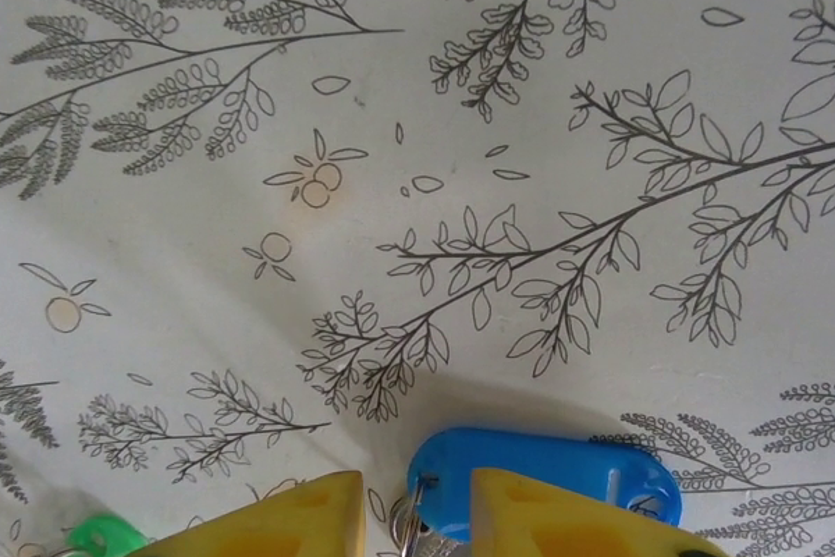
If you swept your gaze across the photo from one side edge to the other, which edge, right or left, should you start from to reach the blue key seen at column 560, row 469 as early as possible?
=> Right.
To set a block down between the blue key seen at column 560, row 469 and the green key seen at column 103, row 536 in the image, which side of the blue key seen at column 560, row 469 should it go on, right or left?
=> Left.
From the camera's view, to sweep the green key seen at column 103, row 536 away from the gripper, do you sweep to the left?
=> Yes.
